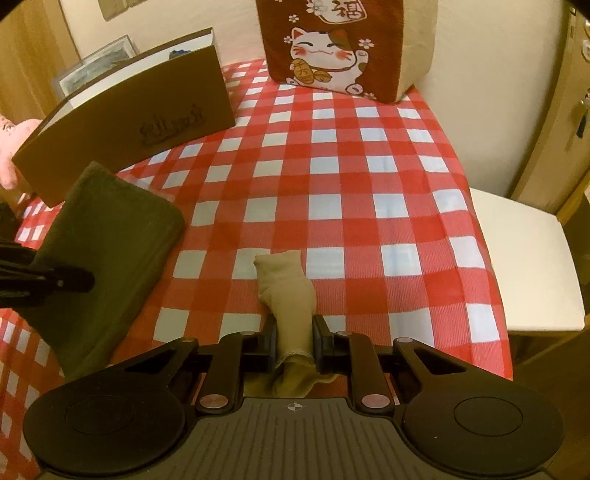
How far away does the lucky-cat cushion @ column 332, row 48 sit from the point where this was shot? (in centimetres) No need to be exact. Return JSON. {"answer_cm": 29}
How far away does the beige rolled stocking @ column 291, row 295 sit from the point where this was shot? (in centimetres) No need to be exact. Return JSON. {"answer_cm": 14}
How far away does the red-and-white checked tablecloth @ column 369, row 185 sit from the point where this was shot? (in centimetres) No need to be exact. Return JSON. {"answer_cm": 24}
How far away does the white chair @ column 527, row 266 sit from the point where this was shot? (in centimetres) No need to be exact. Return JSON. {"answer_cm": 49}
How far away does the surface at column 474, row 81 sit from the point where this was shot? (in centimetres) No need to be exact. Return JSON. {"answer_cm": 47}
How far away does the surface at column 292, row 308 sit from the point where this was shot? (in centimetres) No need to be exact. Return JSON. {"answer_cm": 13}
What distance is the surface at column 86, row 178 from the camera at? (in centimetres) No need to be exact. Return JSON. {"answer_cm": 20}
